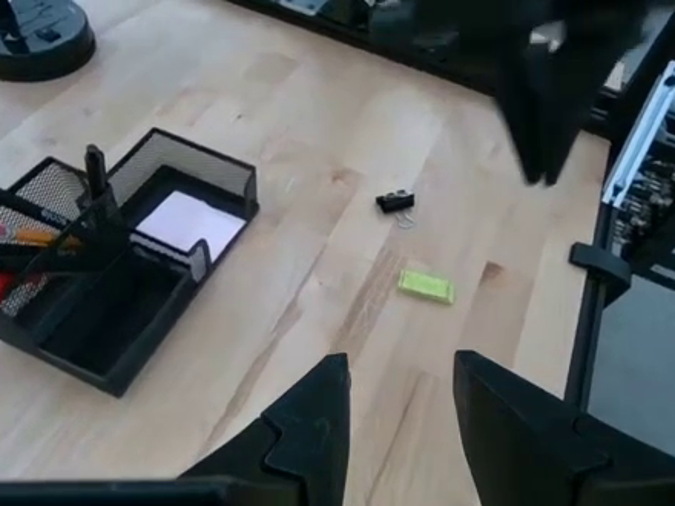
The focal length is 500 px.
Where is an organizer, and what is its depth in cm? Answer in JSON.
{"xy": [88, 321], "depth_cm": 37.3}
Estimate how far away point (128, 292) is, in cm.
39.4
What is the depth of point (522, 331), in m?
0.42
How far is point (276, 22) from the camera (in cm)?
64.1
